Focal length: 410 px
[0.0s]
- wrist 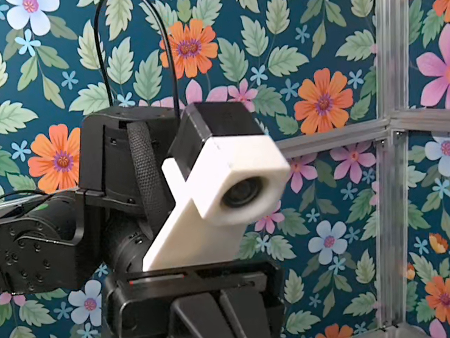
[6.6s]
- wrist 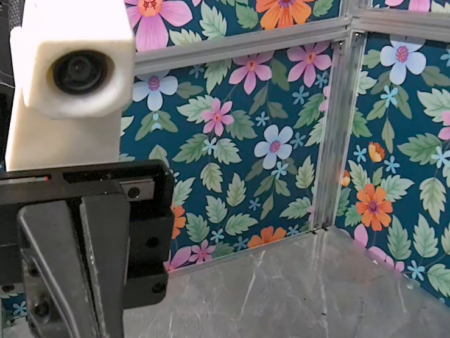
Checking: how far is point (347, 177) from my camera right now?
about 96.4cm
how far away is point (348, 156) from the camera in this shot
about 95.4cm
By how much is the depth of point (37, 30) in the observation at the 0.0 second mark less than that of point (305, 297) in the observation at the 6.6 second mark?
13.7cm
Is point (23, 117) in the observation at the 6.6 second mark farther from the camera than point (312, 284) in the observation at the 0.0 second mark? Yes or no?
no
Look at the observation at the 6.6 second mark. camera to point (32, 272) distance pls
about 15.6cm
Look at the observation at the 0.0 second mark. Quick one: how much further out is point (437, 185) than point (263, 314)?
about 67.0cm
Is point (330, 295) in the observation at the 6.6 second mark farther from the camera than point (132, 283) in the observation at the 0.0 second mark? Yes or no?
yes
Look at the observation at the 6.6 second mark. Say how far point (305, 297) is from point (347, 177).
about 29.1cm
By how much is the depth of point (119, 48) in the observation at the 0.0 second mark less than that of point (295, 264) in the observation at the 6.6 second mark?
15.9cm
